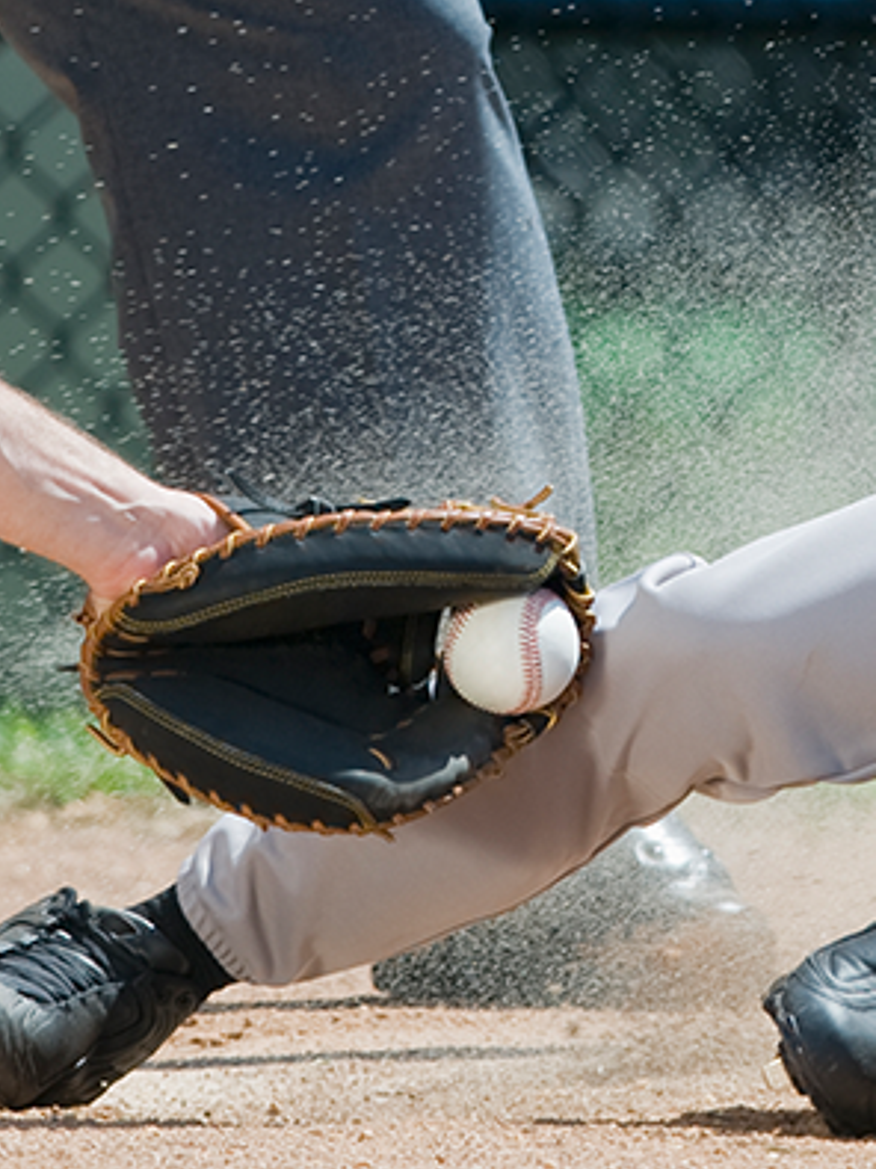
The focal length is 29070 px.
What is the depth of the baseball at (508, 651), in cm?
1402.4
